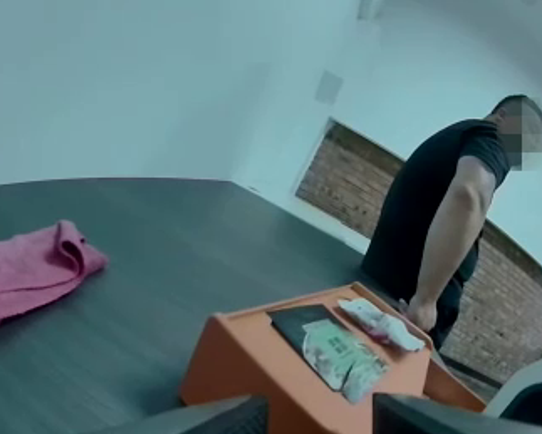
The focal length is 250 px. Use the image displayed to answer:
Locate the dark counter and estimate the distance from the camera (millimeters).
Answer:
[93,369], 143 millimeters

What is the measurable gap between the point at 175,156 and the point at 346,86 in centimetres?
144.6

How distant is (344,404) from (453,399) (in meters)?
0.221

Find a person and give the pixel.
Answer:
(443, 227)

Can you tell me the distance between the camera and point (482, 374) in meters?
1.699

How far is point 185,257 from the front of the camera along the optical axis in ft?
1.168

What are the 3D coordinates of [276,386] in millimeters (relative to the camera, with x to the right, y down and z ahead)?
(0, 79, 103)

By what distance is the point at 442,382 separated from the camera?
0.216 metres

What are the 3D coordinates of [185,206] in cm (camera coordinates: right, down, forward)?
(-18.5, -2.5, 56.0)

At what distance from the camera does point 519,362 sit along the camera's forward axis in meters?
1.599

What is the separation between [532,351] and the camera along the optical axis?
1554 mm

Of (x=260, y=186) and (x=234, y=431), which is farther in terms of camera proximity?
(x=260, y=186)

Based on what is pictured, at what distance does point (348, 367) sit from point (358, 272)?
0.614 meters

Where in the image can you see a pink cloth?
[7, 275]

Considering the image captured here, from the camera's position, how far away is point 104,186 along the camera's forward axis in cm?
46.0

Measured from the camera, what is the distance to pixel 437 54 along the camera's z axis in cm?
150.5

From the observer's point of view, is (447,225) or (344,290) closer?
(344,290)

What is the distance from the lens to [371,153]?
72.39 inches

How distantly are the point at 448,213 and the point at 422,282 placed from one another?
0.164 m
